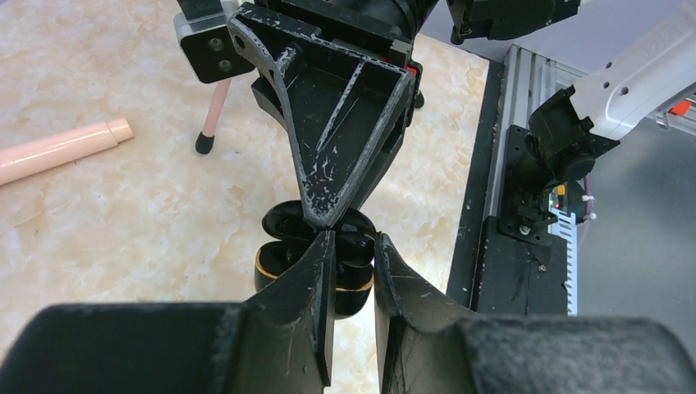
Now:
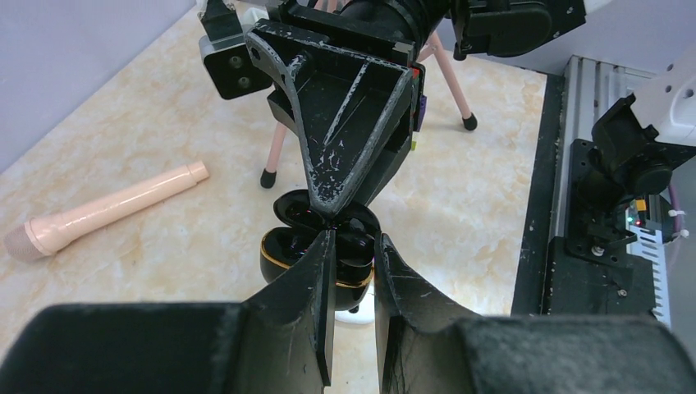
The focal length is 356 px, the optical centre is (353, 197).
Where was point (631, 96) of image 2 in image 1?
[571, 88]
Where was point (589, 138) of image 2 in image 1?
[524, 125]
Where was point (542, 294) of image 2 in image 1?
[474, 269]
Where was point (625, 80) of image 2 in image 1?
[555, 74]
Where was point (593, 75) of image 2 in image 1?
[529, 66]
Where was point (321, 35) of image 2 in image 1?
moved
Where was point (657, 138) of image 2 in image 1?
[591, 129]
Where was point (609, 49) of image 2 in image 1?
[546, 42]
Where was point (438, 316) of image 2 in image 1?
on the gripper
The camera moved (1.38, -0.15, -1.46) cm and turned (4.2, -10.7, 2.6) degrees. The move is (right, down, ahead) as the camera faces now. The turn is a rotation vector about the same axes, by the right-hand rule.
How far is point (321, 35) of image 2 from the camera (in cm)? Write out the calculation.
Match in image 1: it moved, so can't triangulate
Depth: about 18.8 cm
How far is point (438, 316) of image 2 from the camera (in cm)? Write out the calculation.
Match in image 1: it moves with the camera, so can't triangulate
Depth: about 6.8 cm
